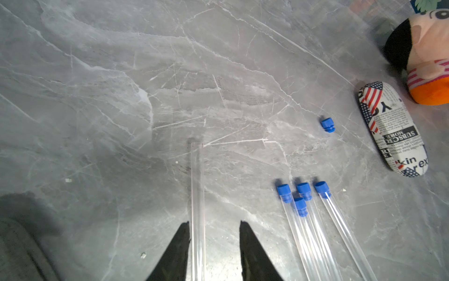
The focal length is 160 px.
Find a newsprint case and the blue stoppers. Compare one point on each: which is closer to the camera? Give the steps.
Newsprint case: pixel (391, 131), depth: about 25.6 cm
Blue stoppers: pixel (304, 190), depth: about 21.0 cm
Depths: 21.0 < 25.6
Answer: blue stoppers
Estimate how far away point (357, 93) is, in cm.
30.2
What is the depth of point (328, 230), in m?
0.221
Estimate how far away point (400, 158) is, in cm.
25.1
